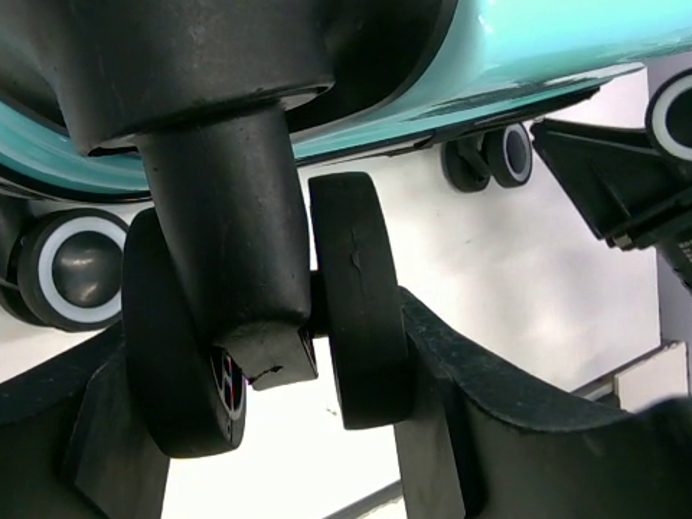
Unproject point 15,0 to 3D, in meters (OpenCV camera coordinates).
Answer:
(-0.045, -0.036, 0.072)

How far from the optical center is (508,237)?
1.700 ft

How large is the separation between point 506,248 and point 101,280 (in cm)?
37.4

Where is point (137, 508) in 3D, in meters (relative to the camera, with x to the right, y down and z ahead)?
(-0.038, 0.046, 0.103)

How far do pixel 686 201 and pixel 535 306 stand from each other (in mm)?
209

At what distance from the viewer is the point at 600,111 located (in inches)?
24.43

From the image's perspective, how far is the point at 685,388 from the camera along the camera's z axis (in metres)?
0.776

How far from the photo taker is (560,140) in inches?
14.76

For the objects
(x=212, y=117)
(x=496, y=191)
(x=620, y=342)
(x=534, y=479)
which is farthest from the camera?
(x=620, y=342)

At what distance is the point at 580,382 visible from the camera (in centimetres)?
61.0

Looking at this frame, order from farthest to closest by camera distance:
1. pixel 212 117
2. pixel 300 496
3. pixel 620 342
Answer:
pixel 620 342 > pixel 300 496 > pixel 212 117

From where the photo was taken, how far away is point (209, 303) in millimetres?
86

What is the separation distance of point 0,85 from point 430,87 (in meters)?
0.083

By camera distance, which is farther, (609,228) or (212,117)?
(609,228)

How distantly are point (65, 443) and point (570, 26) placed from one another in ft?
0.396

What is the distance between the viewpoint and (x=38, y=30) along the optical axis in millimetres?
73

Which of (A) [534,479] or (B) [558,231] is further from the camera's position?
(B) [558,231]

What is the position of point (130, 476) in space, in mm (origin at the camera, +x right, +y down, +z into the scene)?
(-38, 38, 99)

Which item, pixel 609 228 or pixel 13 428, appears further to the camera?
pixel 609 228

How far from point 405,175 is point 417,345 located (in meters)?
0.339

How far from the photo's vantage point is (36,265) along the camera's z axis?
221 millimetres

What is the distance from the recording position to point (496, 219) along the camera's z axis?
1.660ft
